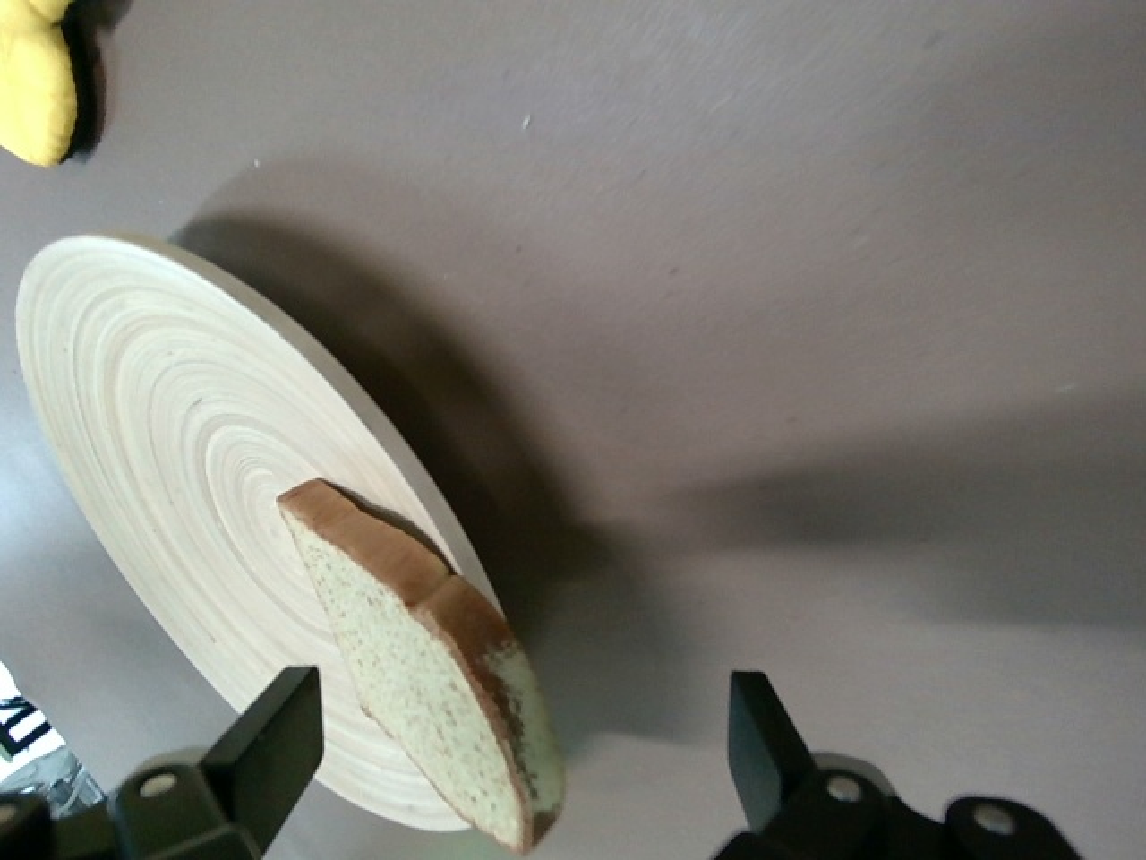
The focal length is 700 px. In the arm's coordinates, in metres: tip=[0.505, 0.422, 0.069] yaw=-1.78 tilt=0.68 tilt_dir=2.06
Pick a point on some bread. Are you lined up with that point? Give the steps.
Bread: at (439, 667)
Spot straight below the gripper: (663, 523)
Error right in the image ≈ -0.042 m
Error up in the image ≈ -0.029 m
Image right, in the arm's axes = (cos(yaw), sin(yaw)) = (cos(-1.78), sin(-1.78)) = (-0.208, -0.978)
Image up, in the arm's axes = (-sin(yaw), cos(yaw)) = (0.978, -0.208)
Move = error right × image right + error up × image up = -0.042 × (-0.208, -0.978) + (-0.029) × (0.978, -0.208) = (-0.020, 0.047) m
Target = tip + move = (0.505, 0.422) + (-0.020, 0.047) = (0.485, 0.469) m
Length of the move = √((-0.020)² + 0.047²) = 0.051 m
Lined up (within 0.02 m)? 0.051 ≥ 0.02, so no
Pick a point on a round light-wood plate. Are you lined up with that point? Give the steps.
Round light-wood plate: at (185, 402)
Spot straight below the gripper: (663, 523)
Error right in the image ≈ -0.225 m
Error up in the image ≈ -0.009 m (as if seen from straight overhead; perspective puts the point's pixel above the landing spot)
Image right, in the arm's axes = (cos(yaw), sin(yaw)) = (cos(-1.78), sin(-1.78)) = (-0.208, -0.978)
Image up, in the arm's axes = (-sin(yaw), cos(yaw)) = (0.978, -0.208)
Move = error right × image right + error up × image up = -0.225 × (-0.208, -0.978) + (-0.009) × (0.978, -0.208) = (0.038, 0.222) m
Target = tip + move = (0.505, 0.422) + (0.038, 0.222) = (0.543, 0.644) m
Length of the move = √(0.038² + 0.222²) = 0.225 m
Lined up (within 0.02 m)? 0.225 ≥ 0.02, so no
